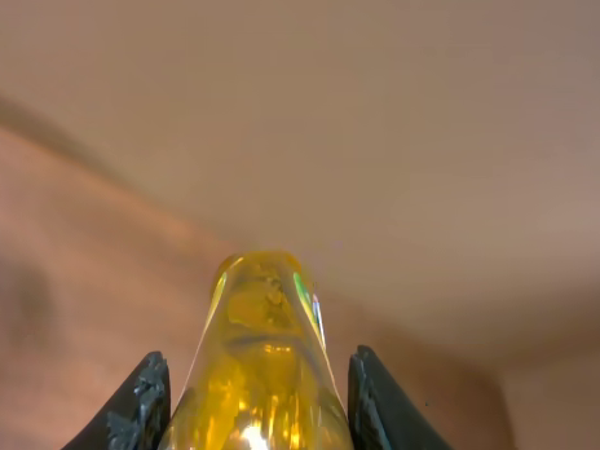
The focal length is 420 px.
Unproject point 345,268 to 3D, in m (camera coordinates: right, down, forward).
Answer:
(0.086, 0.084, 0.821)

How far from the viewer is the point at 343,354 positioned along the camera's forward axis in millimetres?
796

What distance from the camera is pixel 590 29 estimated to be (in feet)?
1.519

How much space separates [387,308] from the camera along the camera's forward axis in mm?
921

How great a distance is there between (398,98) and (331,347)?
463mm

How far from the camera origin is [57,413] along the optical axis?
0.461 m

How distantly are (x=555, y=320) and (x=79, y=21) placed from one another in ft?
3.269

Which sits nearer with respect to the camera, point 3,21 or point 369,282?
point 3,21

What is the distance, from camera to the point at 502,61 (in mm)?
494

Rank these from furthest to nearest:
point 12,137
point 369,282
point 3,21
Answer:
point 369,282 → point 12,137 → point 3,21

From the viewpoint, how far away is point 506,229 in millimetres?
707

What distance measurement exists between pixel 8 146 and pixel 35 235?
6.07 inches

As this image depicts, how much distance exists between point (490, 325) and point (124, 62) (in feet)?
2.855

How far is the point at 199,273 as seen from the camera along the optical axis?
0.687 metres

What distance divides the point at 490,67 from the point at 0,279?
64.4 cm

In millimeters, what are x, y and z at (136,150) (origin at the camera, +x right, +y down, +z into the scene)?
(-252, -114, 625)

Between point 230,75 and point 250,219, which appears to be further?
point 250,219

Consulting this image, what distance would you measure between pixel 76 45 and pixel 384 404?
580 mm

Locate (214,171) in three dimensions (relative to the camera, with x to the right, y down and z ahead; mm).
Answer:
(-136, -84, 649)

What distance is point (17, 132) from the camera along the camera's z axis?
604 mm

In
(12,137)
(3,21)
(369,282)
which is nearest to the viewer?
(3,21)

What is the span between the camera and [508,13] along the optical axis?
454 mm

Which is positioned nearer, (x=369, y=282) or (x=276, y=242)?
(x=276, y=242)
